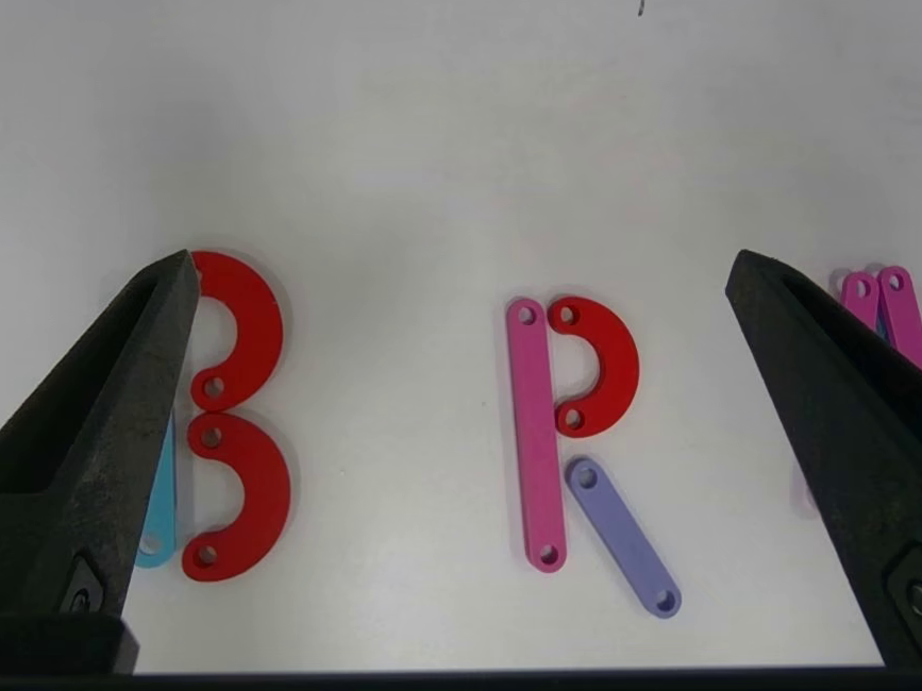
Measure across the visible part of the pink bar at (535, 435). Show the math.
Actual size: about 13.2 cm
Edges: (524, 297), (547, 572)
Apparent size = sqrt((547 - 524)^2 + (572 - 297)^2) = 276 px
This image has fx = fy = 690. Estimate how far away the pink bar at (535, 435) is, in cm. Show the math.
Distance = focal length * actual size / apparent size = 690 * 13.2 / 276 = 33.0 cm
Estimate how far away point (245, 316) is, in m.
0.315
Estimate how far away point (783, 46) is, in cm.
38.9
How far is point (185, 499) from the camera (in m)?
0.304
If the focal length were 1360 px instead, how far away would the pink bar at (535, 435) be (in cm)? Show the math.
Distance = focal length * actual size / apparent size = 1360 * 13.2 / 276 = 65.0 cm
